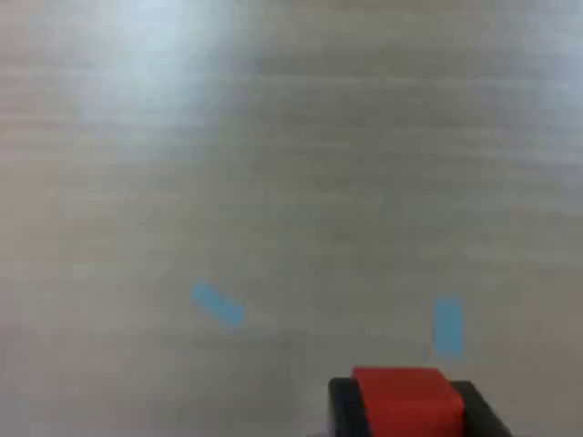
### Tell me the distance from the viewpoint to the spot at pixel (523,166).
216 millimetres.

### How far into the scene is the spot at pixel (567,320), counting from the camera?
I'd say 226 millimetres.

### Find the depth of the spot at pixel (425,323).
Depth: 227 millimetres.

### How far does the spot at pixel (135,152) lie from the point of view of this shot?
Somewhere near 218 millimetres.

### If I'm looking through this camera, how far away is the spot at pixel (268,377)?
Looks like 233 millimetres.

